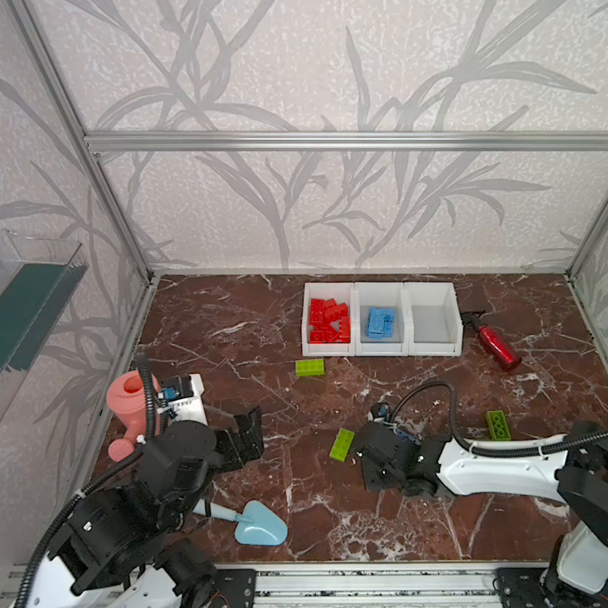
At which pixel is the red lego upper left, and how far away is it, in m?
(332, 326), 1.093 m
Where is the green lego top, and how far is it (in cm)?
(304, 368), 101.8 cm
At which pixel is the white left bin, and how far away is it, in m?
(338, 291), 1.106 m
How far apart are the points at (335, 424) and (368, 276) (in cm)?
44.2
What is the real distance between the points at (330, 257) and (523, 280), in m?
0.528
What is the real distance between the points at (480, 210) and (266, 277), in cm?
58.2
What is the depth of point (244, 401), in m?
0.986
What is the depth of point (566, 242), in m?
1.205
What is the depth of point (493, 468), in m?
0.545
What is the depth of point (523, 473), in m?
0.512
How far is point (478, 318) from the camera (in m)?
1.109
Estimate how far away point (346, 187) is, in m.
1.080
